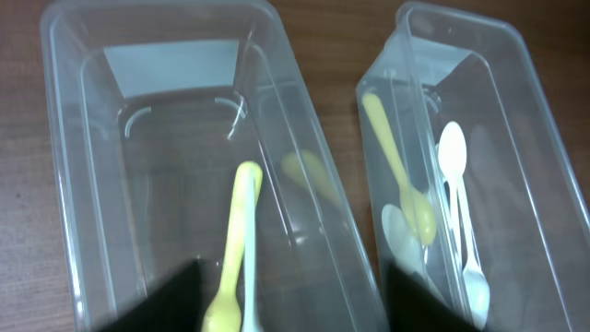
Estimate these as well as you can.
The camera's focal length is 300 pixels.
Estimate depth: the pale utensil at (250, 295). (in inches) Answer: 9.0
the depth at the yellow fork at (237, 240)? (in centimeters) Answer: 23.4
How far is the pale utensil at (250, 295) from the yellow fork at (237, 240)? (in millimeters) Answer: 43
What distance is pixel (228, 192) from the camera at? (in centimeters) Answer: 25.2
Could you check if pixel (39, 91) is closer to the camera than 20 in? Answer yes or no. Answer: Yes
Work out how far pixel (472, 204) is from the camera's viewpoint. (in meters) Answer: 0.320
